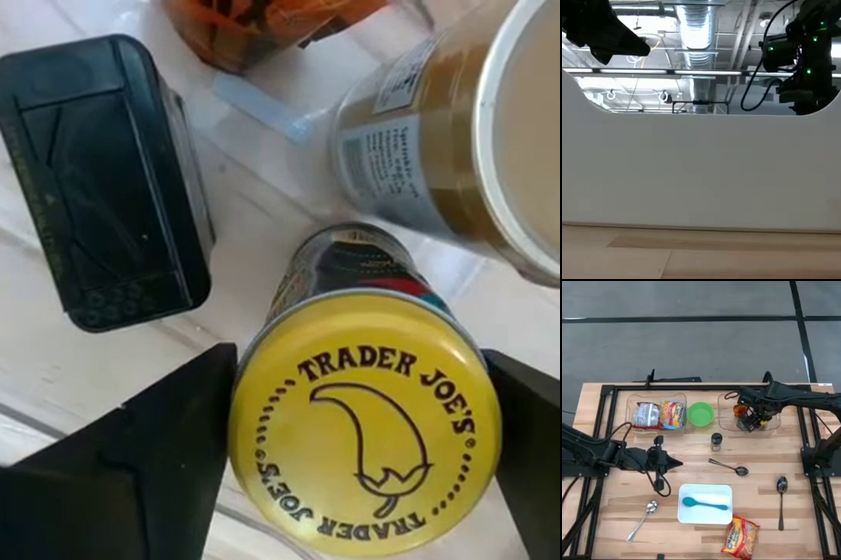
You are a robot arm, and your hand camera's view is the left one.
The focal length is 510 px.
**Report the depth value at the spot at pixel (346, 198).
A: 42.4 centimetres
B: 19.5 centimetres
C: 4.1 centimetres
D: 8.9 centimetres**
B

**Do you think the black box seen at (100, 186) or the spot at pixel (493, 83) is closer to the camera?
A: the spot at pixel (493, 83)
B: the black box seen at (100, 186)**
A

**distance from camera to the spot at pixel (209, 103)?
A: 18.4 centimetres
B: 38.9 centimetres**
A

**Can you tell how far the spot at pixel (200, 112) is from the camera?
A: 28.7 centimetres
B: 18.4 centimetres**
B

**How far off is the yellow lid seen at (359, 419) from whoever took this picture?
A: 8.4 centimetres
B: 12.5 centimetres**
A

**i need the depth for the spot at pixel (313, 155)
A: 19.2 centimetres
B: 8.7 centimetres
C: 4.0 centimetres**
A

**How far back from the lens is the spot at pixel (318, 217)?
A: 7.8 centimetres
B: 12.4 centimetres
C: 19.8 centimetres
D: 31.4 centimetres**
C

